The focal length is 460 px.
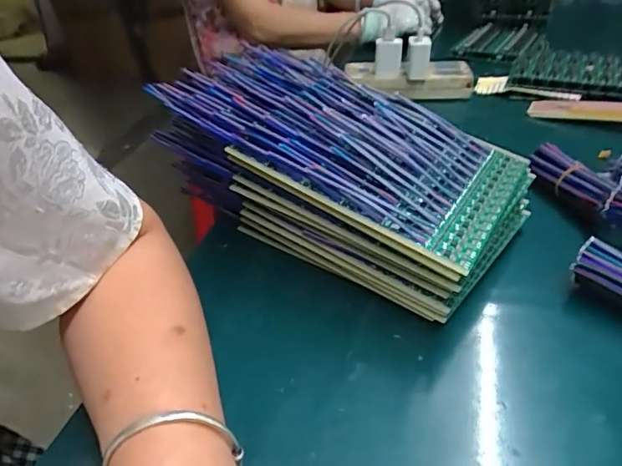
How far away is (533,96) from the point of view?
2.428ft

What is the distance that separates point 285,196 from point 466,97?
53.0 cm

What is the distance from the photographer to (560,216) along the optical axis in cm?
46.1

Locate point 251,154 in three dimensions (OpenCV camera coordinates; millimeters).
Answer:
(-44, -58, 344)

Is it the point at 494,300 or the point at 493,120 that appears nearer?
the point at 494,300

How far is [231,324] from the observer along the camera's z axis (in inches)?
14.99

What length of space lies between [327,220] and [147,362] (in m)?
0.157

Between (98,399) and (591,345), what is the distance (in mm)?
324

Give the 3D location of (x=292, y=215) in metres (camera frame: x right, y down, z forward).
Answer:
(-0.015, -0.014, 0.367)

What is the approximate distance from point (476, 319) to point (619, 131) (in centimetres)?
46.2

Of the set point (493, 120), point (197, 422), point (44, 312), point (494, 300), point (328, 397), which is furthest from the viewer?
point (493, 120)

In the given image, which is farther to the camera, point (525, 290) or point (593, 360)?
point (525, 290)

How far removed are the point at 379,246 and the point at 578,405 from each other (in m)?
0.157

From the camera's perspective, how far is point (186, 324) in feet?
0.891

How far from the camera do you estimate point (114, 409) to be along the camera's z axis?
23.4 centimetres

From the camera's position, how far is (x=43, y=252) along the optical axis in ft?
0.796

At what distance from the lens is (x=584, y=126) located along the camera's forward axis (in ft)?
2.204

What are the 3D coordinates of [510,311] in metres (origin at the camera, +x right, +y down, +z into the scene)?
(0.151, 0.059, 0.351)

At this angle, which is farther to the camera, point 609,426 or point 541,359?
point 541,359

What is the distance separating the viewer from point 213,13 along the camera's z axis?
1066mm

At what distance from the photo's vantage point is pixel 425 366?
1.030 ft

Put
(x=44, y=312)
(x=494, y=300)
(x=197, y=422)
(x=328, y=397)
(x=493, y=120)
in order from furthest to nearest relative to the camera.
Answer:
(x=493, y=120)
(x=494, y=300)
(x=328, y=397)
(x=44, y=312)
(x=197, y=422)

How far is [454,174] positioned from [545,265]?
0.114 metres
